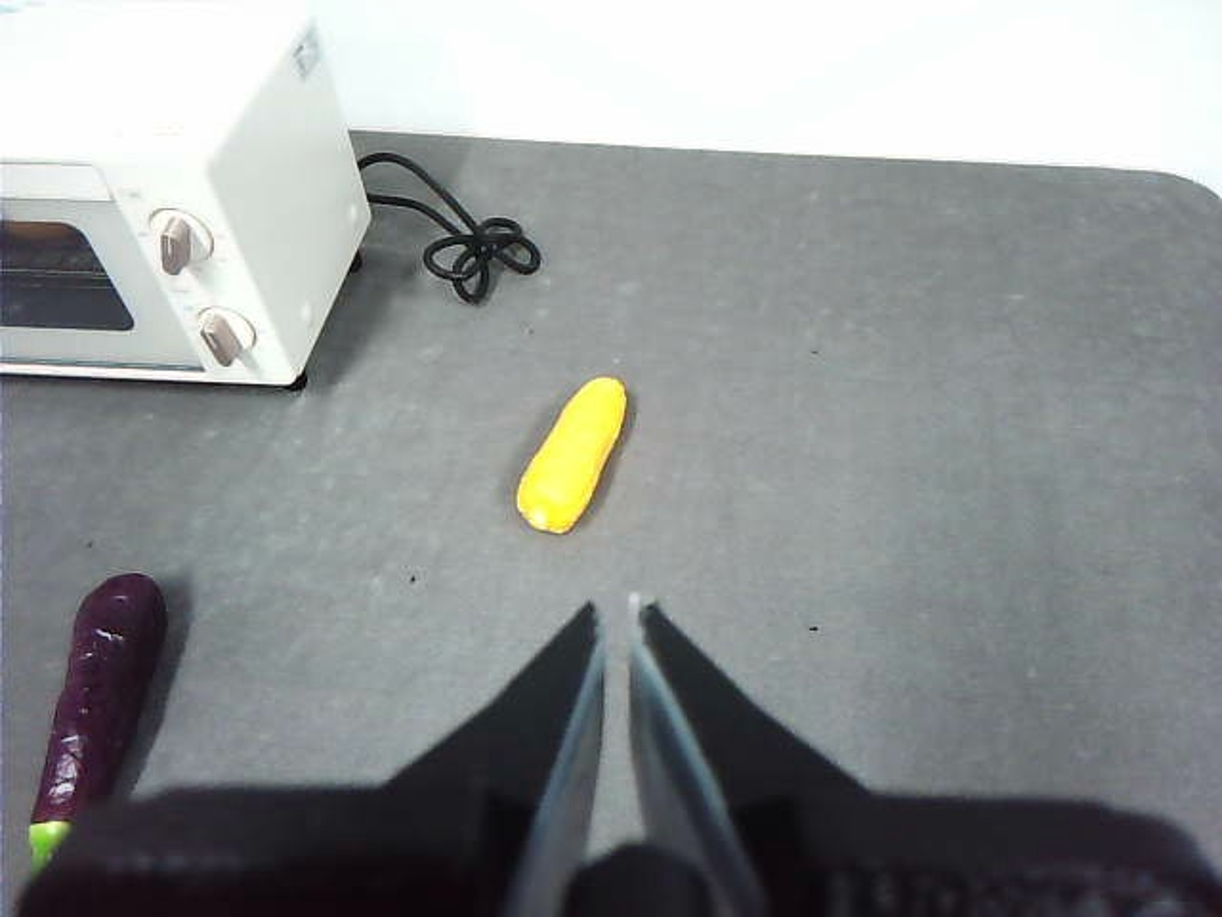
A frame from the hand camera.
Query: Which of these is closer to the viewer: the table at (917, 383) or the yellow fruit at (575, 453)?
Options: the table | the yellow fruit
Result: the yellow fruit
